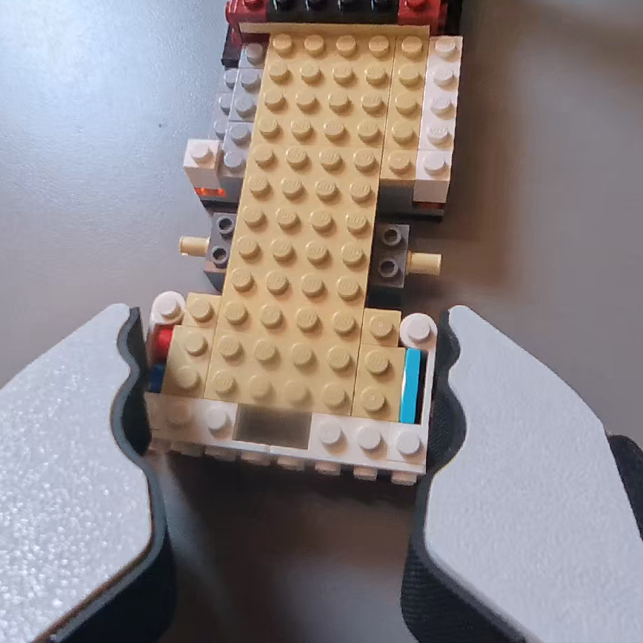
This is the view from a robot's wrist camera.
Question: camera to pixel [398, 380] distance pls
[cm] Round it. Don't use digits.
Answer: thirteen centimetres

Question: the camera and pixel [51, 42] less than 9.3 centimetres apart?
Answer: no

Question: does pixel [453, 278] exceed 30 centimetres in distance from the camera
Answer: no

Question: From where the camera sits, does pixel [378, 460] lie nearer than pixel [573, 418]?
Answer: no

